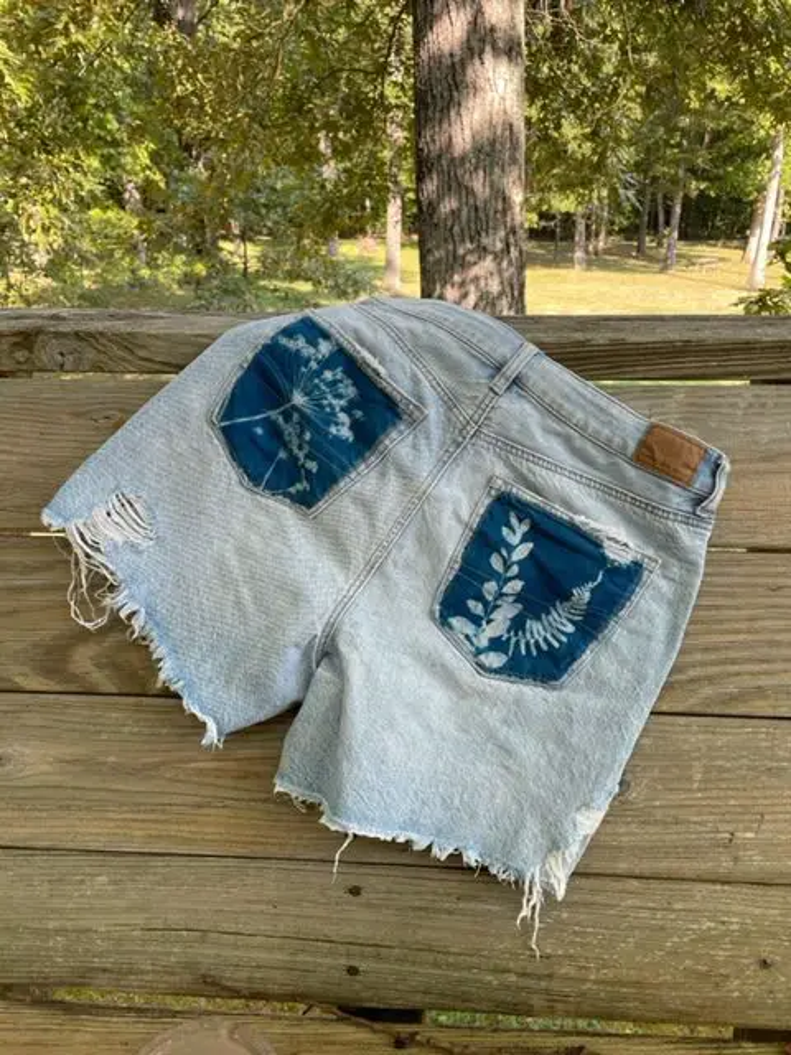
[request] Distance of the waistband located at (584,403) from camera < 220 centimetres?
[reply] Yes
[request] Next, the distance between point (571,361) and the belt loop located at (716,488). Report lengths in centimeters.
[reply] 16.9
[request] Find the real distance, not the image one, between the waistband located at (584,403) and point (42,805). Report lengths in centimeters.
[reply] 58.1
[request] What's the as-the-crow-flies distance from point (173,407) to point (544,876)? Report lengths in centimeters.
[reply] 49.9
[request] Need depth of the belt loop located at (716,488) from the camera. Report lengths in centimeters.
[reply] 116.3
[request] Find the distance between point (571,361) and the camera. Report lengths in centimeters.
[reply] 121.6
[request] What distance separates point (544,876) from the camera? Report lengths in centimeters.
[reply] 111.9
